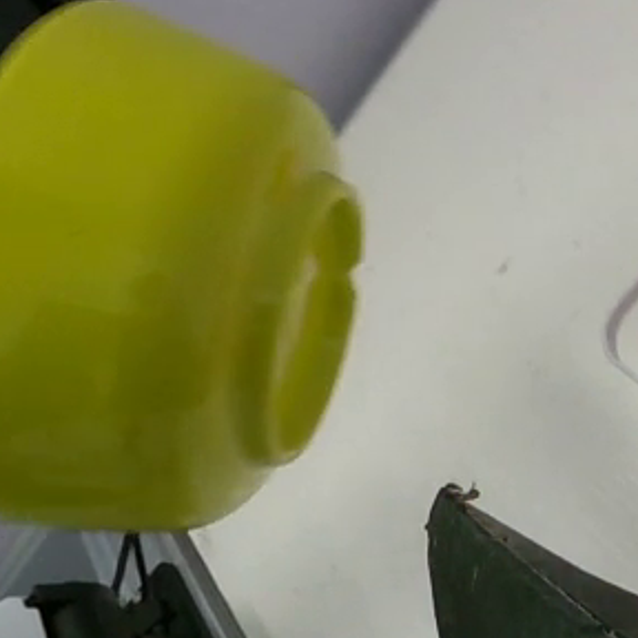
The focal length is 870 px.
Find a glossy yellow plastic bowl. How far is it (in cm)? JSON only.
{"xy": [140, 247], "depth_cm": 13.6}
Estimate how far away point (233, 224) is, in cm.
14.0
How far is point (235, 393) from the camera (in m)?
0.151
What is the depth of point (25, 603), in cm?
56.4
